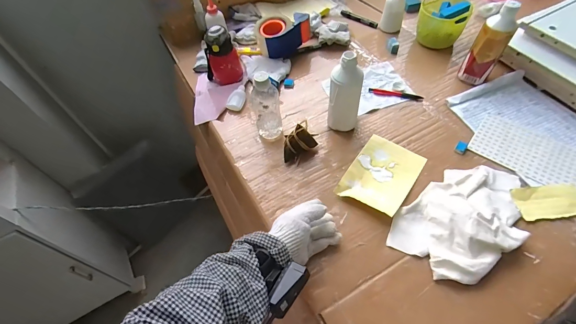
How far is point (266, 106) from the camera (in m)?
0.595
